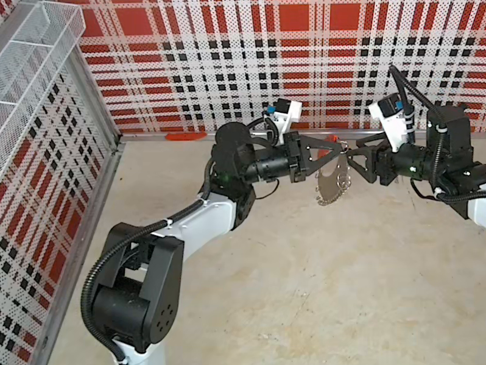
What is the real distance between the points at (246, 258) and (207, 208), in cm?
36.4
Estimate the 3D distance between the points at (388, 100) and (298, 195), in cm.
43.0
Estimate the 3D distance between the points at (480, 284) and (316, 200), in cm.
39.7
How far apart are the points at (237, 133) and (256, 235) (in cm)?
38.7
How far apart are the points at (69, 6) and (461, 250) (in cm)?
98.6
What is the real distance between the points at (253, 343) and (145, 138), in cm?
70.3
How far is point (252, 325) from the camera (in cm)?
90.3
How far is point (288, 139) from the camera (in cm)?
76.1
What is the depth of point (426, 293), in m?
0.951
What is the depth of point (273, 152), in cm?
78.0
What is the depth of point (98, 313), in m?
0.523
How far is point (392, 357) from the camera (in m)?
0.863
